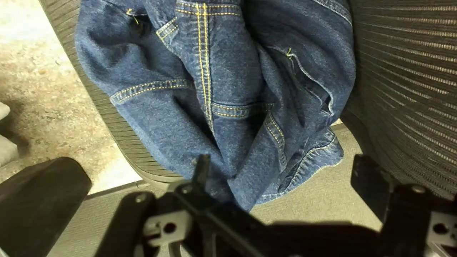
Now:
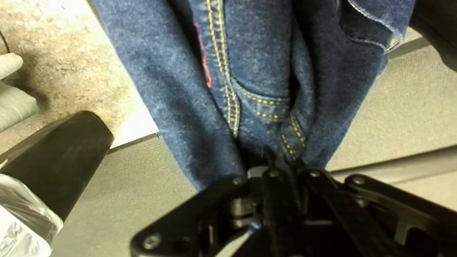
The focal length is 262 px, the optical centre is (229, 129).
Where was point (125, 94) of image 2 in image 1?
[108, 144]
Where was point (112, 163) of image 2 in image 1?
[88, 210]
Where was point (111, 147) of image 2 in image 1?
[89, 193]
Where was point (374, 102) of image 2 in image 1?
[342, 164]
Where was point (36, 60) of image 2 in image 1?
[23, 107]
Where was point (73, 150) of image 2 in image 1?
[49, 200]
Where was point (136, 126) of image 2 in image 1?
[116, 174]
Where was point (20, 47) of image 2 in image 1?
[8, 94]
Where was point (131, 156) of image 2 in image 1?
[108, 203]
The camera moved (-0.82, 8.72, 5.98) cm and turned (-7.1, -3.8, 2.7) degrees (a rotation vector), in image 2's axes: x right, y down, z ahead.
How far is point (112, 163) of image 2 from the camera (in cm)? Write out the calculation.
In image 1: (88, 210)
Lens distortion: small
Without the rotation = (88, 210) rotated by (7.1, 3.8, -2.7) degrees = (116, 179)
Parallax in y = 179 − 163 = 16 px
Pixels from centre = 179 − 129 = 50 px
Depth = (focal length × move down − pixels from centre × move ahead) ÷ parallax = (262 × 8.72 − 50 × 5.98) ÷ 16 = (2284.64 − 299) ÷ 16 = 1985.64 ÷ 16 = 124.1 cm
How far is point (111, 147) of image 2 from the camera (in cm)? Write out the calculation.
In image 1: (89, 193)
Lens distortion: small
Without the rotation = (89, 193) rotated by (7.1, 3.8, -2.7) degrees = (116, 164)
Parallax in y = 164 − 147 = 17 px
Pixels from centre = 164 − 129 = 35 px
Depth = (focal length × move down − pixels from centre × move ahead) ÷ parallax = (262 × 8.72 − 35 × 5.98) ÷ 17 = (2284.64 − 209.3) ÷ 17 = 2075.34 ÷ 17 = 122.1 cm
